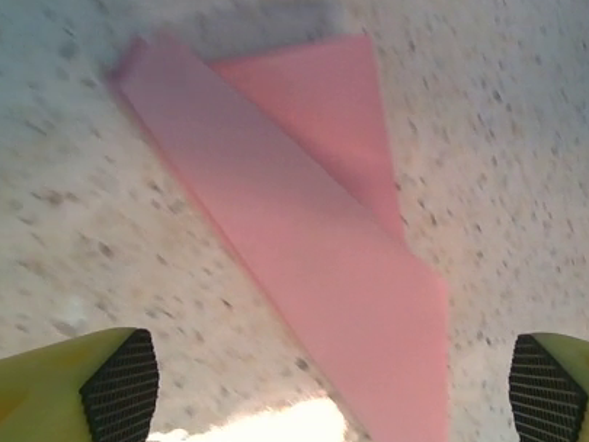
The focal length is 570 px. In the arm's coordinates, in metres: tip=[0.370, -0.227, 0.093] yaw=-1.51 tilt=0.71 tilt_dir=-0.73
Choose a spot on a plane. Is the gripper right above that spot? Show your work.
Plane: pixel (311, 266)
Where the gripper would land: (188, 268)
Error right in the picture ≈ 0.041 m
Error up in the picture ≈ -0.003 m
Picture right, in the arm's axes = (cos(yaw), sin(yaw)) = (cos(-1.51), sin(-1.51)) = (0.061, -0.998)
Picture up, in the arm's axes = (-sin(yaw), cos(yaw)) = (0.998, 0.061)
Move = error right × picture right + error up × picture up = 0.041 × (0.061, -0.998) + (-0.003) × (0.998, 0.061) = (0.000, -0.041) m
Goal = tip + move = (0.370, -0.227) + (0.000, -0.041) = (0.370, -0.268) m
Distance to move = √(0.000² + (-0.041)²) = 0.041 m
Lined up (within 0.02 m)? 0.041 ≥ 0.02, so no
